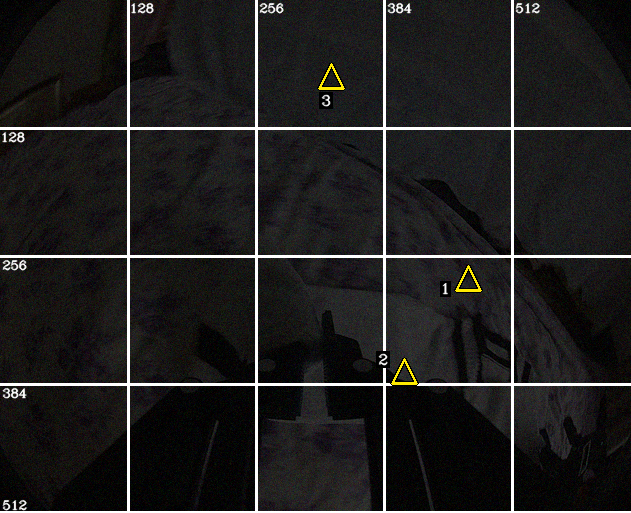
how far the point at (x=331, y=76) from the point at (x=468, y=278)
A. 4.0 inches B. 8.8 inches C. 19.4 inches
C
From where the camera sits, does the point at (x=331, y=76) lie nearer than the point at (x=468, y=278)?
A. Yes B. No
B
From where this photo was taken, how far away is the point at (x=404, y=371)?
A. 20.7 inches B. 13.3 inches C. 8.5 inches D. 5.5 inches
C
